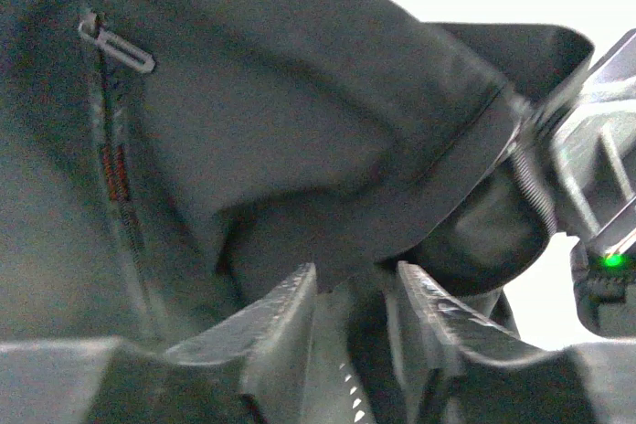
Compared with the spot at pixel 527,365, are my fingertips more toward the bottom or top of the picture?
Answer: top
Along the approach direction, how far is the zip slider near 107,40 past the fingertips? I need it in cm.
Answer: 10.3cm
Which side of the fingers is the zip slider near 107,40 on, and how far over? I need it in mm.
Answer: 120mm left
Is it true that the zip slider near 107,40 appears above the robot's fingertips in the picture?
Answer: yes
